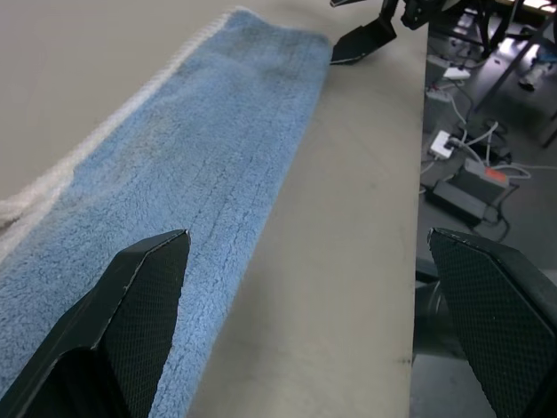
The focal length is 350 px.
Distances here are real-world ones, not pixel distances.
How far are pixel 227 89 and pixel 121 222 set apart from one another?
0.436 feet

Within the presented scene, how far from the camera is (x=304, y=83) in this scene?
27.7 cm

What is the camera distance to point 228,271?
0.512 feet

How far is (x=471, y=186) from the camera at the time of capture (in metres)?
1.101

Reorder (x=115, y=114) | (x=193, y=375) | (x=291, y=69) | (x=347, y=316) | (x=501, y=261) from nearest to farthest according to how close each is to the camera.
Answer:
1. (x=501, y=261)
2. (x=193, y=375)
3. (x=347, y=316)
4. (x=115, y=114)
5. (x=291, y=69)

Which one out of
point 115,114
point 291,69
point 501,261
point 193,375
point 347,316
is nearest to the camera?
point 501,261

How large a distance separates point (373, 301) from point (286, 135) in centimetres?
11.7

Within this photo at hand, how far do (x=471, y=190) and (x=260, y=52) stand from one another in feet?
3.392

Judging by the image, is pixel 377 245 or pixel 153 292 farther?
pixel 377 245

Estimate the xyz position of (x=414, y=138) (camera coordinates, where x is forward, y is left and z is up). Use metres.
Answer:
(0.269, -0.105, 0.054)

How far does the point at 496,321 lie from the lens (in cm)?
7.1

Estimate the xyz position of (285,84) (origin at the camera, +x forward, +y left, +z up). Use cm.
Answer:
(27.0, -0.6, 9.6)

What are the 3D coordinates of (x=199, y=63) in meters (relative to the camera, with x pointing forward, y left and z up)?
(0.266, 0.060, 0.111)

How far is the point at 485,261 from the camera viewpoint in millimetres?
75

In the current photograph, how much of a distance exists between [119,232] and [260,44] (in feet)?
0.720

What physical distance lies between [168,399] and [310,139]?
0.175 metres

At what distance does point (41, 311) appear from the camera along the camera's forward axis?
0.126 metres

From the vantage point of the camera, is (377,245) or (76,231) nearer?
(76,231)

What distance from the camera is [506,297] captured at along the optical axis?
68 mm

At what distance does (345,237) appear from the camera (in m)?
0.195

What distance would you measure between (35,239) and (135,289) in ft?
0.362

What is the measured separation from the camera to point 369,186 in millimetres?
226

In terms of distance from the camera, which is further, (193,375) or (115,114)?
(115,114)
